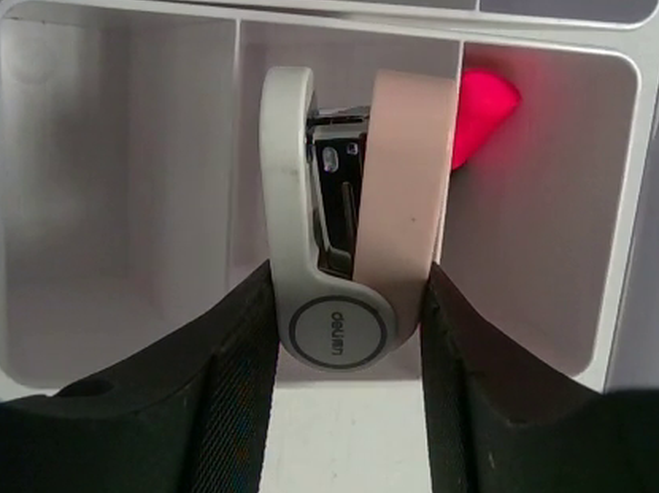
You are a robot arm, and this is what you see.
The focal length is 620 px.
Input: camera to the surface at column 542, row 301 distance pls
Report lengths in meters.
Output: about 0.190 m
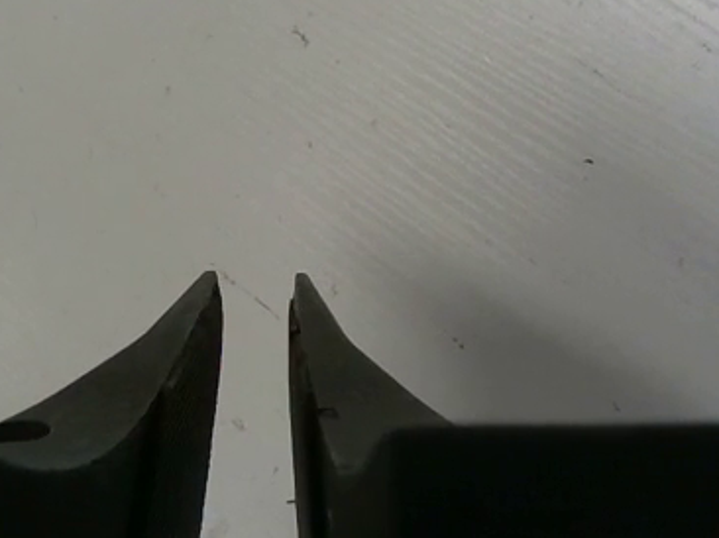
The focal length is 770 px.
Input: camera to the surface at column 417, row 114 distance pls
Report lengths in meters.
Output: about 0.246 m
